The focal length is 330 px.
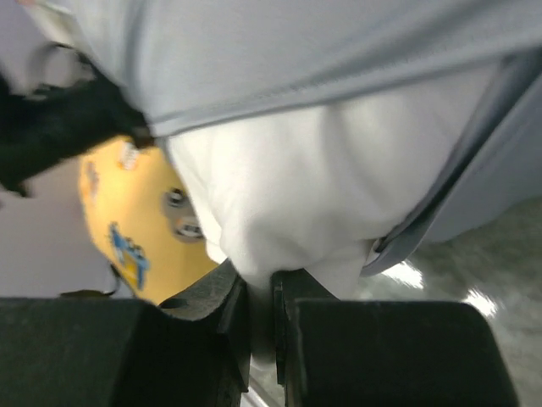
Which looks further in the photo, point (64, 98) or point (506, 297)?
point (64, 98)

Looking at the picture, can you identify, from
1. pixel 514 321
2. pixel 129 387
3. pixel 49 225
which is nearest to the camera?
pixel 129 387

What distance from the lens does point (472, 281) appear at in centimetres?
21.0

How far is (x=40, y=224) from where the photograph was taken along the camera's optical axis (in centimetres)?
66.1

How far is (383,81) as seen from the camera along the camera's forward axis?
117 mm

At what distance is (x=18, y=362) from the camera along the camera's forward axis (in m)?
0.030

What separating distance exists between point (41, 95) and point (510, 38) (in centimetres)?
32.3

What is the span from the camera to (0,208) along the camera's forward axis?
0.614 metres

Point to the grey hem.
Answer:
(440, 213)

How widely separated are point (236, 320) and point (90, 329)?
1.35 inches

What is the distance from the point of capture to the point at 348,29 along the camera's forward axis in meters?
0.118

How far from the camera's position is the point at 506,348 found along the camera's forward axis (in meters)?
0.195

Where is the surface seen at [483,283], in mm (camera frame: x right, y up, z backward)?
(129, -51, -206)

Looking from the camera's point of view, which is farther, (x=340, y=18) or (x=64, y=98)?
(x=64, y=98)

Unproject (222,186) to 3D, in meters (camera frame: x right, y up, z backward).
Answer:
(-0.020, 0.005, -0.118)

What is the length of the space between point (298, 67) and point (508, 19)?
0.076m

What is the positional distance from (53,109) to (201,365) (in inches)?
11.54

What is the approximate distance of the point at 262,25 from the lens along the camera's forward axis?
0.393 feet
